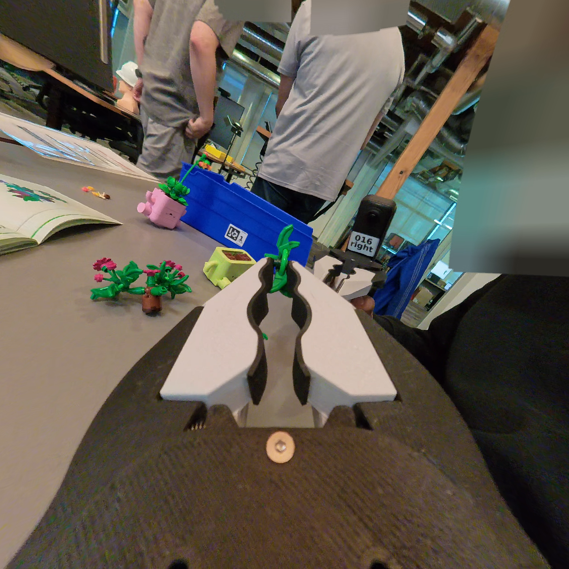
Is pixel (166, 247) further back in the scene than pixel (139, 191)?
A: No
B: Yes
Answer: A
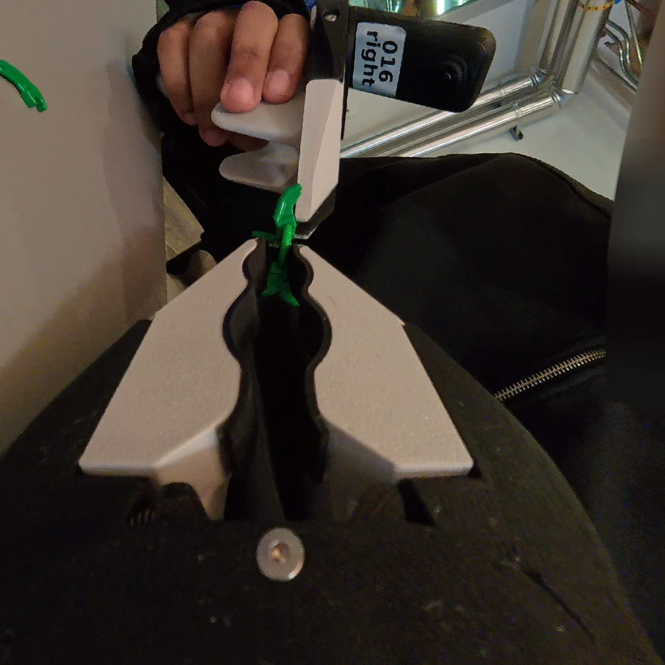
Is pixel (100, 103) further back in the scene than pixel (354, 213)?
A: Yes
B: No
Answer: B
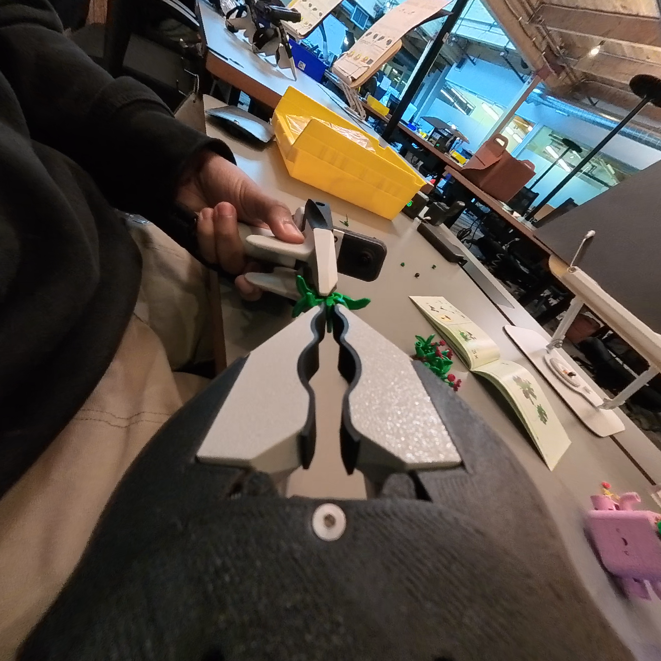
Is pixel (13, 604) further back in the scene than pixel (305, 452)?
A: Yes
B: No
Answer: A
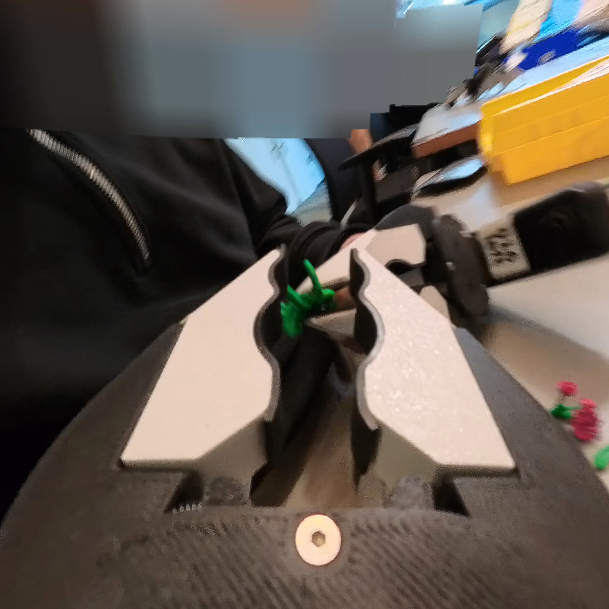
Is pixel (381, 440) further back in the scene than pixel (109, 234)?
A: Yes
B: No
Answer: B
